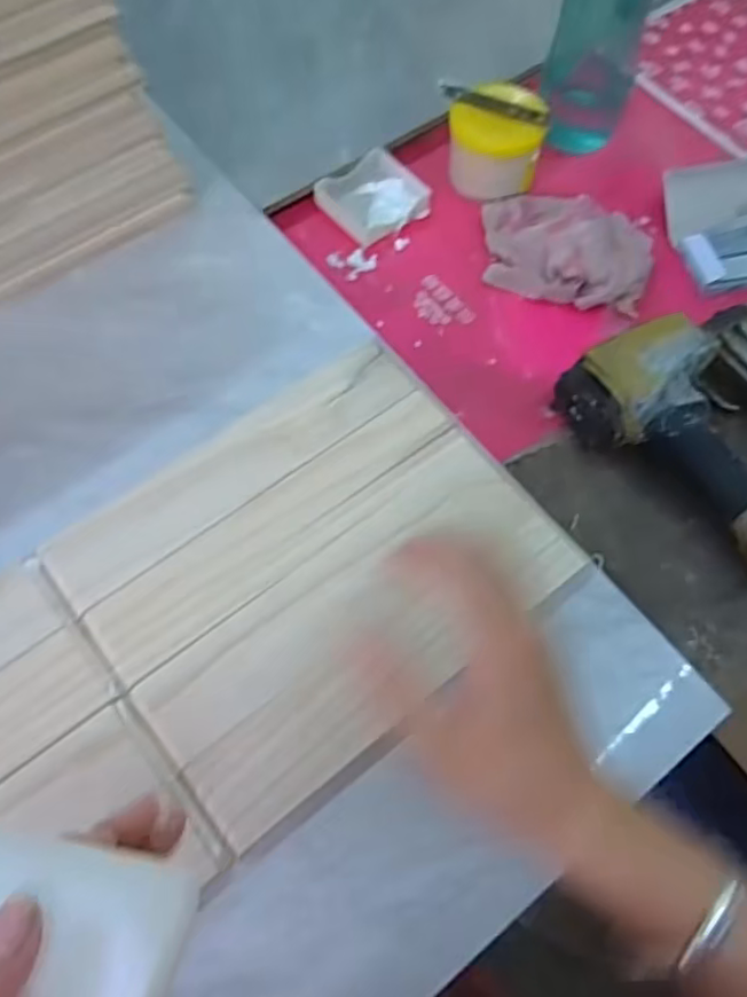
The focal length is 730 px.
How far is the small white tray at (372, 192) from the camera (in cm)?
63.5
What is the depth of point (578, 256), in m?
0.585
